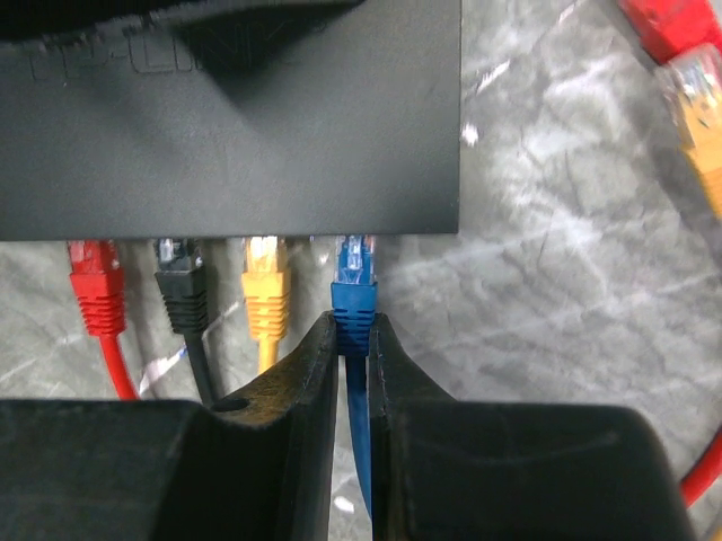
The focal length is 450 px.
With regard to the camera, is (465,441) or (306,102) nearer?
(465,441)

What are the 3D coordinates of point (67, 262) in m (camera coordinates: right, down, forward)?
(-0.109, -0.002, 0.159)

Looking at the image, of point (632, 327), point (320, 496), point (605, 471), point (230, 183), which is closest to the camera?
point (605, 471)

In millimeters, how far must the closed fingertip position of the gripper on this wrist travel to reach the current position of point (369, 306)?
22

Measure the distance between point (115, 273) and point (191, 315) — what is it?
0.03 metres

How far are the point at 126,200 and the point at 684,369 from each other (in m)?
0.18

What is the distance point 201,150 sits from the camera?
0.382 feet

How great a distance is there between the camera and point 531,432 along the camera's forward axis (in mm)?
32

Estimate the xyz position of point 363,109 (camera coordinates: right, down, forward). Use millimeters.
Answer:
(-1, -40, 111)

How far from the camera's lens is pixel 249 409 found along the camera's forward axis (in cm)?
7.0

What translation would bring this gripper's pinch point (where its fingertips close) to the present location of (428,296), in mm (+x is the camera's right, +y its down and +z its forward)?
(25, -9, -2)

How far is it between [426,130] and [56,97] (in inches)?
3.87

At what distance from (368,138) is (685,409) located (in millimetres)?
138

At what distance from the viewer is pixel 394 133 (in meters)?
0.11

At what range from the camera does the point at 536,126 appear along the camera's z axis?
0.13 meters

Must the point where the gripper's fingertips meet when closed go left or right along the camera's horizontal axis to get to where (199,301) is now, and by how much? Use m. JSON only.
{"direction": "left", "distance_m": 0.051}

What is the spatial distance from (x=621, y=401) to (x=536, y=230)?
2.62 inches

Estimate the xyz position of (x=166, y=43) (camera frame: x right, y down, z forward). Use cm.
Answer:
(-5.1, -5.6, 11.0)

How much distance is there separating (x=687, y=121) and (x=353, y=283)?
3.79 inches

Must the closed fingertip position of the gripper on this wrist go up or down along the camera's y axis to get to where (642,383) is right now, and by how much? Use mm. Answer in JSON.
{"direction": "down", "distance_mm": 20}

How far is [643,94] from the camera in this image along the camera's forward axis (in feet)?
0.42

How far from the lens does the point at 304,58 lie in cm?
10.9

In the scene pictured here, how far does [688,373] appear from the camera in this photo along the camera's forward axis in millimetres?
144

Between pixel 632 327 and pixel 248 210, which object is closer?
pixel 248 210

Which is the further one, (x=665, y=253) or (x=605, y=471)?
(x=665, y=253)

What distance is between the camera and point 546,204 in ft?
0.45

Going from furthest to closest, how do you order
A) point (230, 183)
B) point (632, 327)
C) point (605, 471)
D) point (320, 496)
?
point (632, 327)
point (230, 183)
point (320, 496)
point (605, 471)
